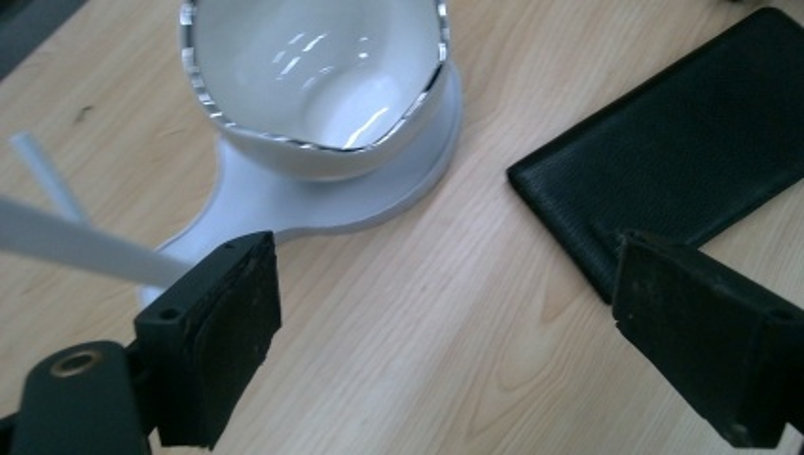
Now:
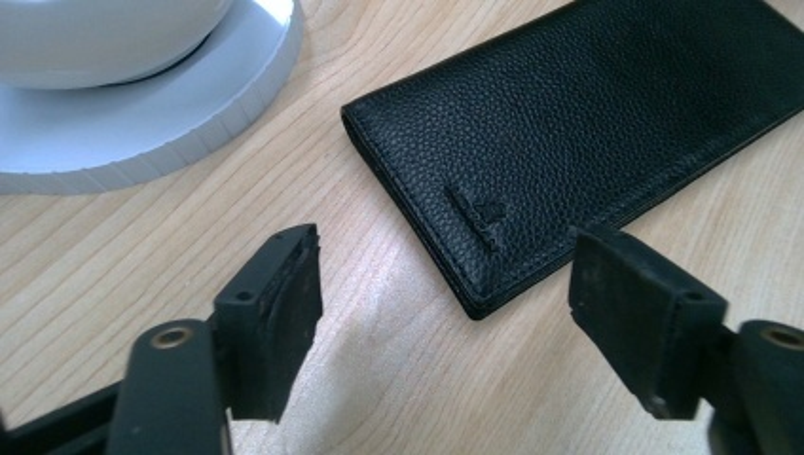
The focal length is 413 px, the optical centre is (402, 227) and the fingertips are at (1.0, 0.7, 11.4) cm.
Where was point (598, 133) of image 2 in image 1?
[691, 178]
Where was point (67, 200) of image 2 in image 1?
[337, 238]
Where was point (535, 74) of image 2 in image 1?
[641, 135]
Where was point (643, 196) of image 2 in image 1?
[725, 220]
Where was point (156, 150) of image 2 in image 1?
[393, 206]
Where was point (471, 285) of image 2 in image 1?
[605, 283]
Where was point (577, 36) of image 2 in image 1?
[673, 101]
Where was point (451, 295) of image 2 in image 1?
[591, 290]
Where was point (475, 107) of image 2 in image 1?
[596, 162]
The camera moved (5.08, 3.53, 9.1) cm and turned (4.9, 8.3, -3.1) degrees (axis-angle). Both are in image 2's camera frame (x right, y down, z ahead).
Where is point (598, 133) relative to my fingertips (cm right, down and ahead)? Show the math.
Same point in image 1: (691, 178)
Lens distortion: small
Corrected for the turn = (691, 178) rotated by (-4.9, -8.3, 3.1) degrees = (610, 229)
Disparity in y = 229 − 133 = 96 px
Pixels from centre = 229 − 227 = 2 px
Depth = (focal length × move down − pixels from centre × move ahead) ÷ disparity = (413 × 3.53 − 2 × 9.1) ÷ 96 = (1457.89 − 18.2) ÷ 96 = 1439.69 ÷ 96 = 15.0 cm
Right of the camera = (x − centre x) × depth ÷ focal length = (598 − 402) × 15.0 ÷ 413 = 7.1 cm
Down from the camera = (y − centre y) × depth ÷ focal length = (133 − 227) × 15.0 ÷ 413 = -3.4 cm
From the fingertips = (right, down, depth) − fingertips = (7.1, -3.4, 15.0) − (1.0, 0.7, 11.4) = (6.1, -4.1, 3.6) cm
Between the fingers? no
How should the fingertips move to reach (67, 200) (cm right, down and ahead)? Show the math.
Same point in image 1: (337, 238)
Lens distortion: small
Corrected for the turn = (337, 238) rotated by (-4.9, -8.3, 3.1) degrees = (272, 269)
Disparity in x = 272 − 67 = 205 px
Pixels from centre = 272 − 402 = -130 px
Depth = (focal length × move right − pixels from centre × move ahead) ÷ disparity = (413 × 5.08 − (-130) × 9.1) ÷ 205 = (2098.04 − (-1183)) ÷ 205 = 3281.04 ÷ 205 = 16.0 cm
Right of the camera = (x − centre x) × depth ÷ focal length = (67 − 402) × 16.0 ÷ 413 = -13.0 cm
Down from the camera = (y − centre y) × depth ÷ focal length = (200 − 227) × 16.0 ÷ 413 = -1.0 cm
From the fingertips = (right, down, depth) − fingertips = (-13.0, -1.0, 16.0) − (1.0, 0.7, 11.4) = (-14.0, -1.7, 4.6) cm
Between the fingers? no
